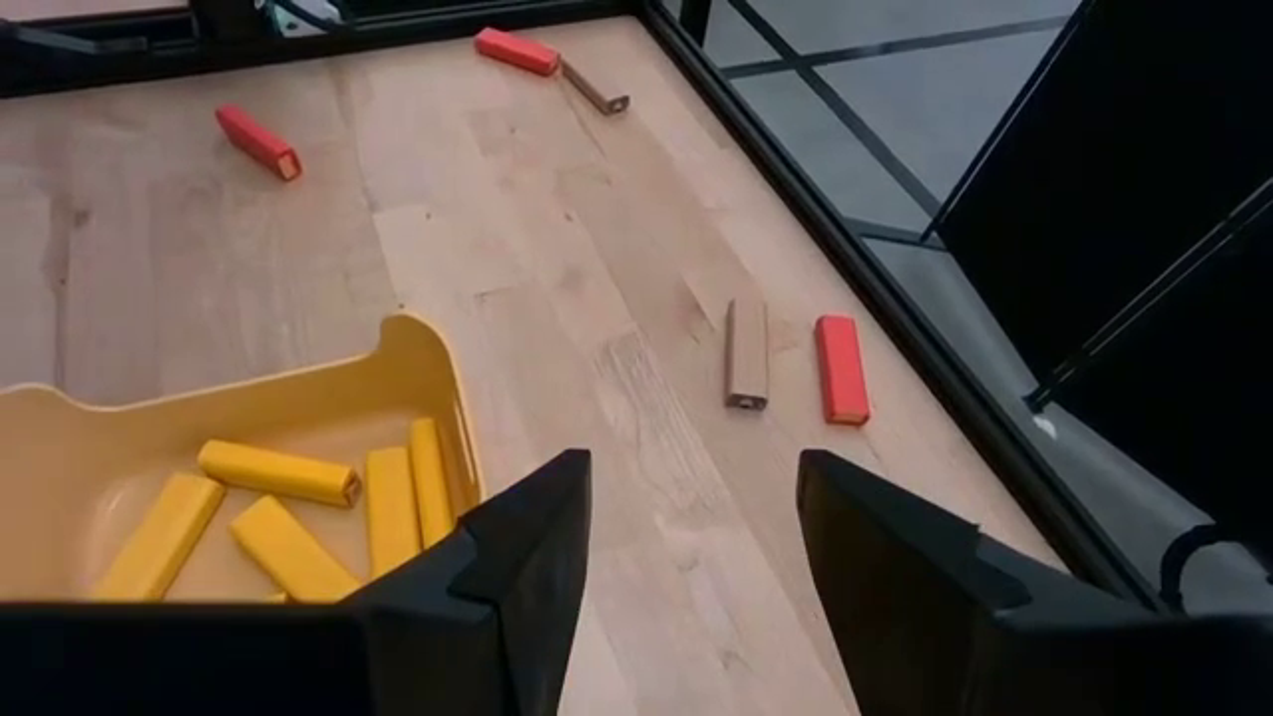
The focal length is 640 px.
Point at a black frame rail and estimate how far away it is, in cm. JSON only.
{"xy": [152, 46], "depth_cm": 51.4}
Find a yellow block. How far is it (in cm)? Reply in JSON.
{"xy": [148, 563], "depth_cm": 29.3}
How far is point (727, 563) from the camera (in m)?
0.337
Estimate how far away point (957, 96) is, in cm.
219.7
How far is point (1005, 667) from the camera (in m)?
0.056
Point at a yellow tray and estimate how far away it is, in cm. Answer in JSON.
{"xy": [90, 458], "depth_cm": 30.6}
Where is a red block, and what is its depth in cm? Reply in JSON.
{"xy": [846, 408], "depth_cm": 38.4}
